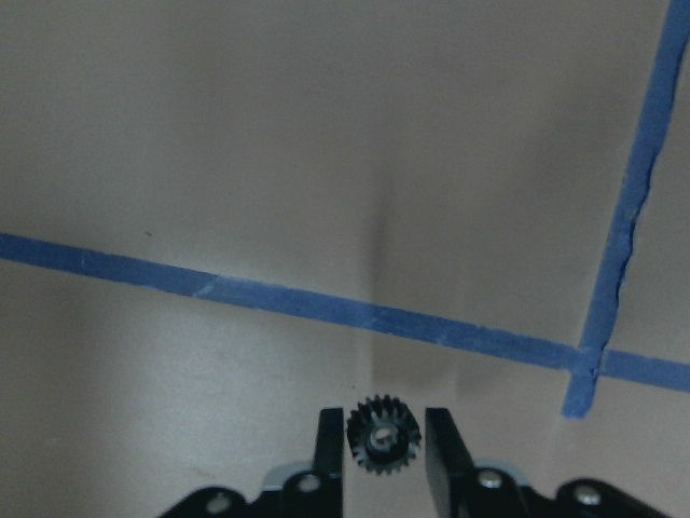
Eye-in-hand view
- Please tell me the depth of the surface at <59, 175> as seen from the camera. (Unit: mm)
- 182 millimetres
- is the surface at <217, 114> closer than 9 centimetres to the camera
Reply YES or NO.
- NO
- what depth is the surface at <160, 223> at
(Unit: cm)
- 18.2 centimetres
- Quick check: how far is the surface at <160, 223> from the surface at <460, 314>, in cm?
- 11.3 centimetres
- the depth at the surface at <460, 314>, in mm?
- 179 millimetres
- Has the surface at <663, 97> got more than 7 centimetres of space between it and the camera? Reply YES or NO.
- YES
